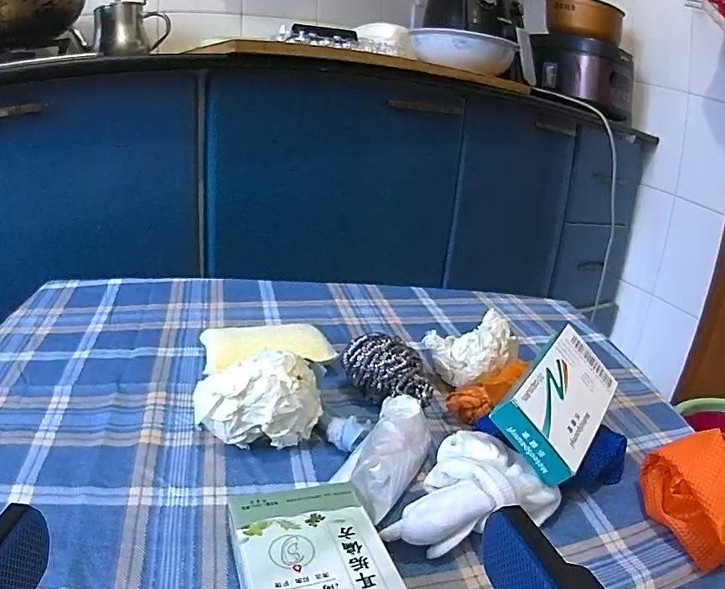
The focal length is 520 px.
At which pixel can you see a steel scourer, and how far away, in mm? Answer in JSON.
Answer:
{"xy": [383, 369], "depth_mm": 311}

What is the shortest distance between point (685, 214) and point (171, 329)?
1391mm

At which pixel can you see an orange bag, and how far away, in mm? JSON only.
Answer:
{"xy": [697, 498], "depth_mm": 211}

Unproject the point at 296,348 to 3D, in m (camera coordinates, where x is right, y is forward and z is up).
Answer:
(-0.045, 0.347, -0.037)

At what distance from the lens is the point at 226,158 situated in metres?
0.666

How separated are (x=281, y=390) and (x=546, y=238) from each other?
1013mm

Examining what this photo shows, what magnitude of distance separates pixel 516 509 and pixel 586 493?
0.195 m

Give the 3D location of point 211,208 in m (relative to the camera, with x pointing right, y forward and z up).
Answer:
(-0.202, 0.679, 0.121)

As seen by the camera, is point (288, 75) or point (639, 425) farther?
point (288, 75)

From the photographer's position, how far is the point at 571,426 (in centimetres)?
24.0

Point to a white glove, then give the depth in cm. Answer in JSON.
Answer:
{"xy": [475, 498], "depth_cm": 21.1}

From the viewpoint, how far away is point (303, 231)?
2.544ft

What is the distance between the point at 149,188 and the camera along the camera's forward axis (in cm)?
62.4

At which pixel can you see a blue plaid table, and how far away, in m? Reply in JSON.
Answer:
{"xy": [81, 423], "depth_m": 0.271}

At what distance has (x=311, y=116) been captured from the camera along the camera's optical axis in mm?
713

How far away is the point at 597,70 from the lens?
1.132m

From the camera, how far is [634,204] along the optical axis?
53.33 inches

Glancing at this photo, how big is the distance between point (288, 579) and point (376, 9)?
1.397 meters

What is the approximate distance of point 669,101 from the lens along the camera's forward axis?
121.1 centimetres

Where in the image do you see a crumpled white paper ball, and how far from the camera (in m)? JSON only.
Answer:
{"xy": [257, 406], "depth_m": 0.257}

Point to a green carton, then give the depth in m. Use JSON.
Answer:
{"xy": [320, 582], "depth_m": 0.165}

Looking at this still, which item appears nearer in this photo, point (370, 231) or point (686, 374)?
point (370, 231)
